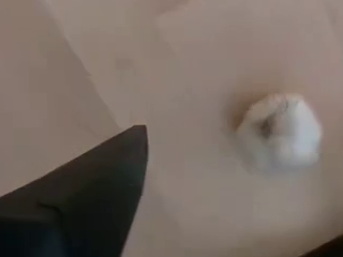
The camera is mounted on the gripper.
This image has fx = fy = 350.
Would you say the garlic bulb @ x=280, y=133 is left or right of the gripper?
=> right
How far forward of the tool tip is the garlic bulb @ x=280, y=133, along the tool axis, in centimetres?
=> 8.2
